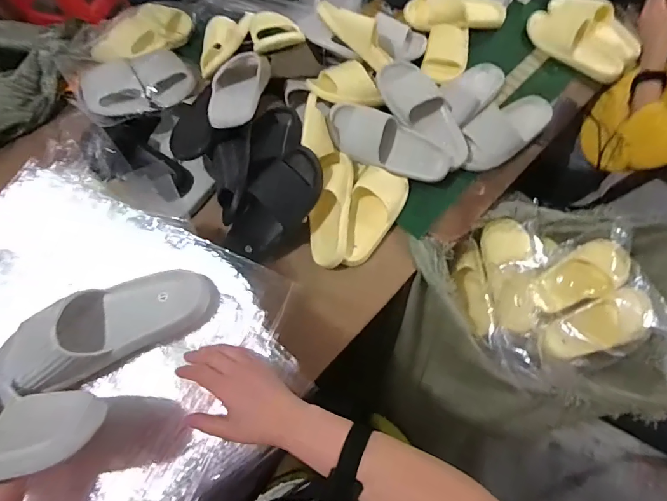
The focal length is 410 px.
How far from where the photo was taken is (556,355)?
0.846m

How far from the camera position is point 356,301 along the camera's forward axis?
0.837 m

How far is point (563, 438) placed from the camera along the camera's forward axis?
1405mm

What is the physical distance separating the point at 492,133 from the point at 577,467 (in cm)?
119.4

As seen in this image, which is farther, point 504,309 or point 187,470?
point 504,309

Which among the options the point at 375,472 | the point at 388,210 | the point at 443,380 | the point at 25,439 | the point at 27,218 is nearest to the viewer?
the point at 25,439

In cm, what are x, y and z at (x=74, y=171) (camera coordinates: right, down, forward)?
(-38.7, -11.8, 61.7)

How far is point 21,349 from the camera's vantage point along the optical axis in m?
0.486

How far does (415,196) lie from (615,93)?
0.661m

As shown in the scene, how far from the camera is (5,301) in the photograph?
55.5cm

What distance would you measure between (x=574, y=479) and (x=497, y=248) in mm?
1025

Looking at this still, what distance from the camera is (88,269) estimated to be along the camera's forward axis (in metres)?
0.578

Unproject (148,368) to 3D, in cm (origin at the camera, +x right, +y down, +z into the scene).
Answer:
(-24.2, 15.5, 54.0)

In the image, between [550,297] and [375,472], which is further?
[550,297]

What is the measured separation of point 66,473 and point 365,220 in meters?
0.611

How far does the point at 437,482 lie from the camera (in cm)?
42.4

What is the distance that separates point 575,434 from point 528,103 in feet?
3.713

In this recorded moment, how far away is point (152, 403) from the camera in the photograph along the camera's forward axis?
51.1cm

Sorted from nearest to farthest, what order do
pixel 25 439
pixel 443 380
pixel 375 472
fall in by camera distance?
pixel 25 439
pixel 375 472
pixel 443 380

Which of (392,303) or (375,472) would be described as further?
(392,303)

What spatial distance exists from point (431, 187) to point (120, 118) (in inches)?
26.60

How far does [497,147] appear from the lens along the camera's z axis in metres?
0.914

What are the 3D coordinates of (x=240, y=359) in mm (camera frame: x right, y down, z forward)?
(-104, 123, 461)
